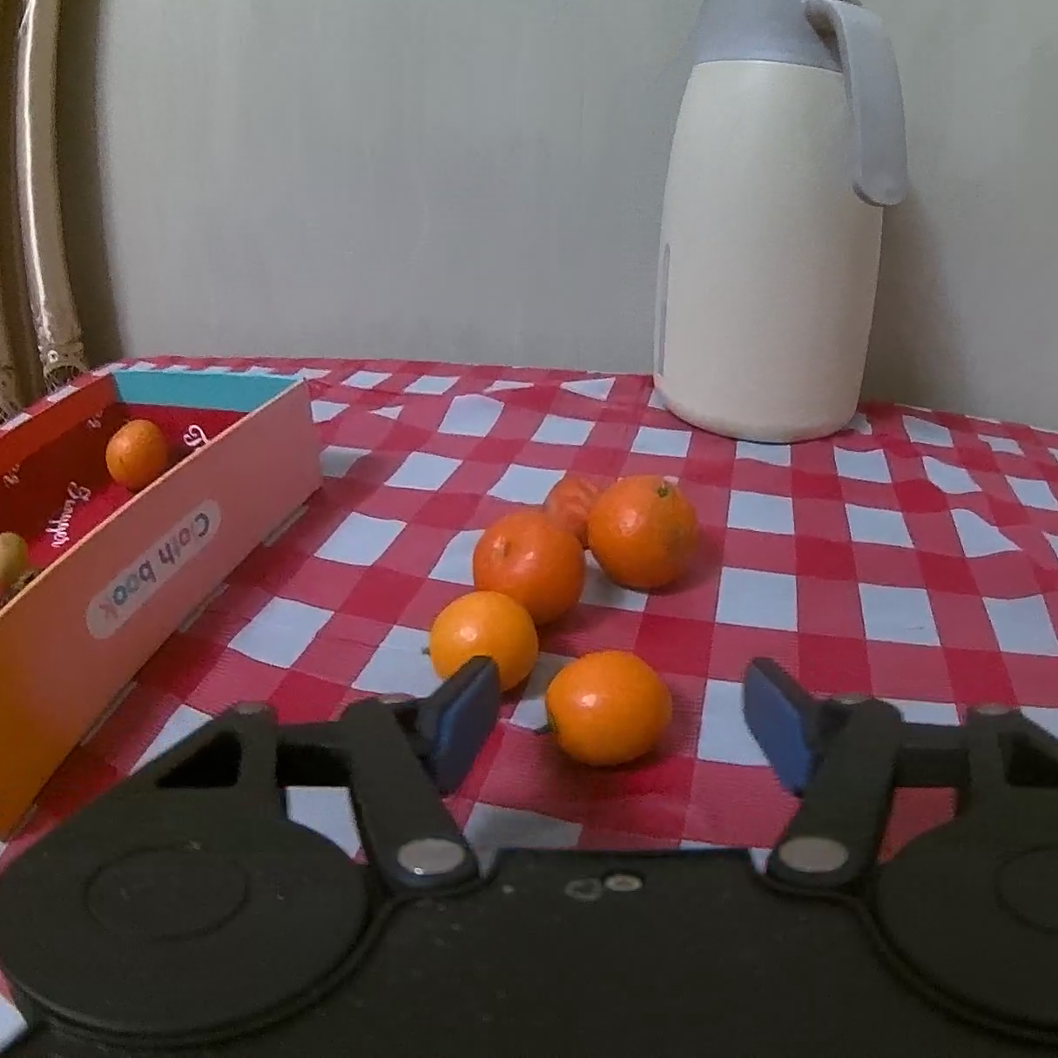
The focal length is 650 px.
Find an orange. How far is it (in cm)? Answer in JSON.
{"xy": [483, 623], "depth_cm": 18.1}
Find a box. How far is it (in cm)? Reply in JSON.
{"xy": [125, 564], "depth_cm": 17.2}
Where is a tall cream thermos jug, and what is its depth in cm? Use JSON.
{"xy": [788, 156], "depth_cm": 27.4}
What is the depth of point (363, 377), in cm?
43.3
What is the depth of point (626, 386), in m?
0.41
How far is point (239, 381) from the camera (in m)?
0.28
